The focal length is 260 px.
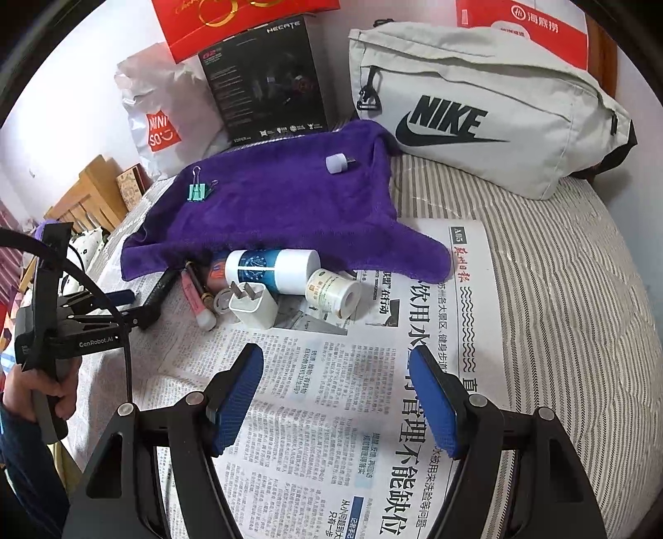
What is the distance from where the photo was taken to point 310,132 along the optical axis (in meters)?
0.406

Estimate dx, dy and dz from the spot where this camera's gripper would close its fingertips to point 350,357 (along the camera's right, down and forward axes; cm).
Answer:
(0.8, 1.5, 4.1)

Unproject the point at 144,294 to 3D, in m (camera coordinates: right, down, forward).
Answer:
(-0.236, 0.015, 0.248)

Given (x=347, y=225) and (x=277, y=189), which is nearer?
(x=347, y=225)

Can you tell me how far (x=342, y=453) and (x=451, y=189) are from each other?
0.279m

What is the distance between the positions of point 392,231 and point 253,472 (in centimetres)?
19.6

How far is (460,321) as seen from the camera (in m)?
0.167

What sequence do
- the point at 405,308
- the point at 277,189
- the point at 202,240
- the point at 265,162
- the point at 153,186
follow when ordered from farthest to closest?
the point at 153,186
the point at 265,162
the point at 277,189
the point at 202,240
the point at 405,308

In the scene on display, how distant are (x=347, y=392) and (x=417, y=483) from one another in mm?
77

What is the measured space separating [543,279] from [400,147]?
24.1cm

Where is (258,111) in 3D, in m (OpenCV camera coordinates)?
(-0.145, -0.314, 0.378)

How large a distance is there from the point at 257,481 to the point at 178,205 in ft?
1.250

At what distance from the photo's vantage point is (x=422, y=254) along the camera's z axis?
0.594 ft

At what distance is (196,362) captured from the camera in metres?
0.184

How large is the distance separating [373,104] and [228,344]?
0.325 m

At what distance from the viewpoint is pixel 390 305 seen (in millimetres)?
188

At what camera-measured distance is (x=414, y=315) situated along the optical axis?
17.9cm

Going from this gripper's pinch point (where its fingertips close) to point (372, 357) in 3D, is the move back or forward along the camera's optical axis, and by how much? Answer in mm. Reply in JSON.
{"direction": "forward", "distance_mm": 38}

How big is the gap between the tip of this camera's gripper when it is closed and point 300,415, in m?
0.057

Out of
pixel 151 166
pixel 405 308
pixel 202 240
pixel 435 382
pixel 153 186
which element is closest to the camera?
pixel 435 382

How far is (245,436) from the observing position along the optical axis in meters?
0.142

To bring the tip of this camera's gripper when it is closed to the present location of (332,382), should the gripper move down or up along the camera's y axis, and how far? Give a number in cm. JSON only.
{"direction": "down", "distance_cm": 3.0}

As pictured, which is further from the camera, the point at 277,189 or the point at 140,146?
the point at 140,146

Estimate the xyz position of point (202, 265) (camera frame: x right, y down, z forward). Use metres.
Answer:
(-0.141, -0.017, 0.242)

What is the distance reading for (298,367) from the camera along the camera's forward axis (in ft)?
0.562

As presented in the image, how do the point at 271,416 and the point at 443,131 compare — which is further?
the point at 443,131

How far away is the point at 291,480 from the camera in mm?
124
